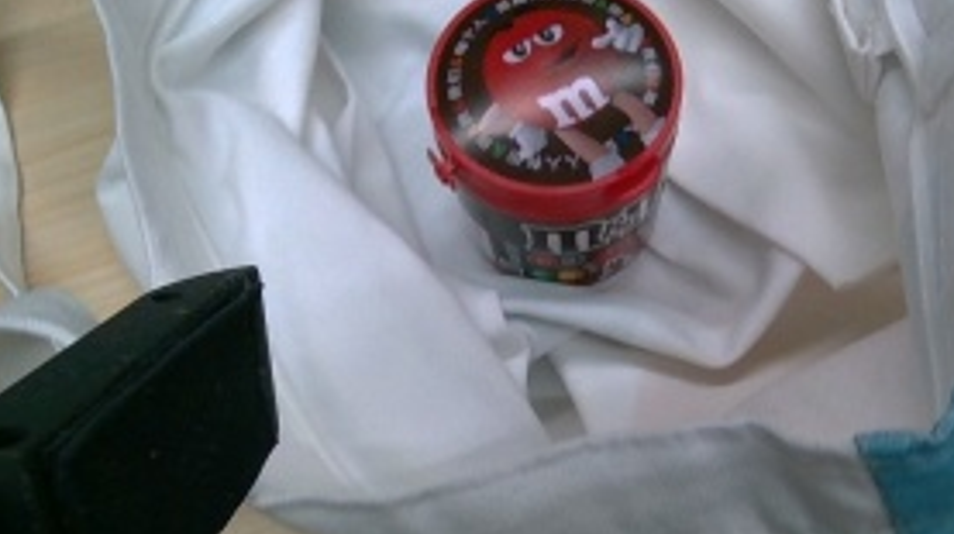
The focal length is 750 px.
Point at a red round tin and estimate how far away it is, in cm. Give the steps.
Pixel: (552, 80)
Edges: (435, 130), (676, 130)
Apparent size = 676 - 435 = 241 px
True size: about 5.8 cm
Depth = focal length * true size / apparent size = 750 * 5.8 / 241 = 18.0 cm
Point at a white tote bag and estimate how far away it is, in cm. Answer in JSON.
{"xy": [659, 456], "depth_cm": 13.0}
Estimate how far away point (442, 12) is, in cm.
27.5
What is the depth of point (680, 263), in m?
0.244
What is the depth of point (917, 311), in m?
0.159
